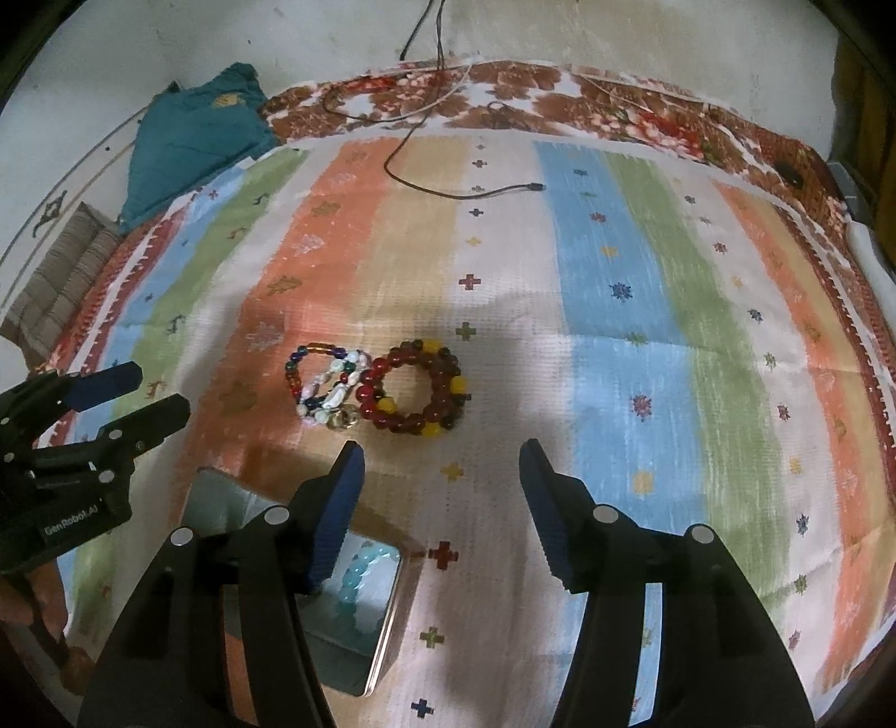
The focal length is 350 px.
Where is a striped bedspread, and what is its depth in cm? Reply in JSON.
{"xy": [645, 317], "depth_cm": 27.1}
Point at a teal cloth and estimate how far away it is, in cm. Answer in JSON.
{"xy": [194, 135], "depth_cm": 48.4}
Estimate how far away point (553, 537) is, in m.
0.080
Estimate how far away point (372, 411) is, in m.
0.251
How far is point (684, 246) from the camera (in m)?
0.325
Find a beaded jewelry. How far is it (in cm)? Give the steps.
Pixel: (440, 415)
Opposite edges: (357, 387), (466, 387)
Size in pixels = 466 - 357 = 109 px
Actual size ~ 8.3 cm
Depth = focal length * actual size / size in pixels = 350 * 8.3 / 109 = 26.7 cm
